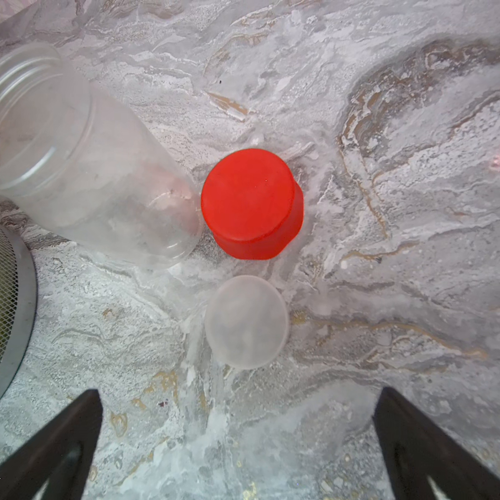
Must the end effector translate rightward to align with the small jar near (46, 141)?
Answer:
No
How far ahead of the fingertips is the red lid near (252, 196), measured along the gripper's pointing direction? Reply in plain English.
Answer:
Depth-wise, along the approach, the red lid near (252, 196) lies in front of the fingers by 11.6 cm.
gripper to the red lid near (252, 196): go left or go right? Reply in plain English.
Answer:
To grasp the red lid near (252, 196), the jaws have to slide right.
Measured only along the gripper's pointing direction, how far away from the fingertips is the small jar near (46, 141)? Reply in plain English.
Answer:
Looking down the gripper's axis, the fingertips are behind the small jar near (46, 141) by 4.9 cm.
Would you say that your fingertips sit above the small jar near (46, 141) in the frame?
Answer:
No.
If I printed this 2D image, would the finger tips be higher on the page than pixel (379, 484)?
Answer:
Yes.
